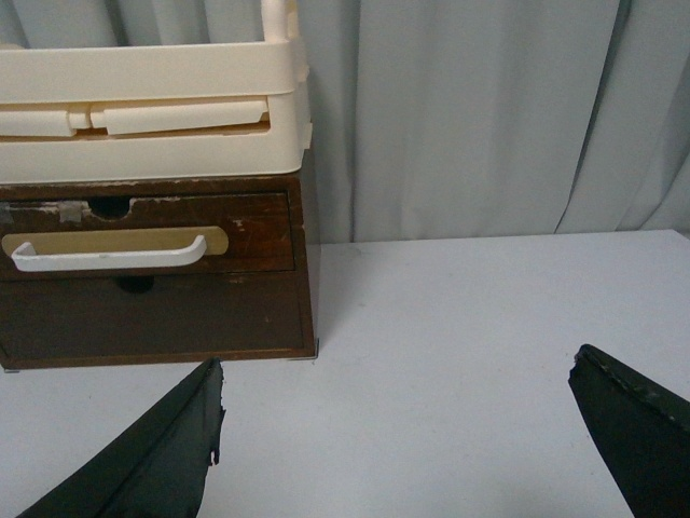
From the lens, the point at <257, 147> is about 13.8 inches away.
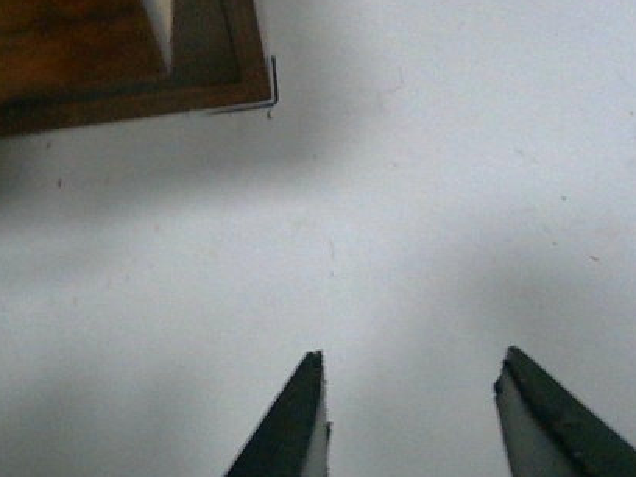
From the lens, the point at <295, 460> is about 3.0 inches away.
